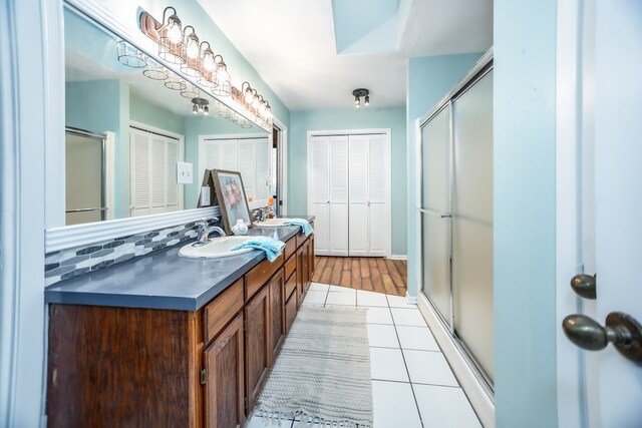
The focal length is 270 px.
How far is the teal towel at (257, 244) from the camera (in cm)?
135.0
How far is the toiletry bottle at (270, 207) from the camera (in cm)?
319.9
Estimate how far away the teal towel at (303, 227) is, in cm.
249.6
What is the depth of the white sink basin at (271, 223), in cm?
260.2
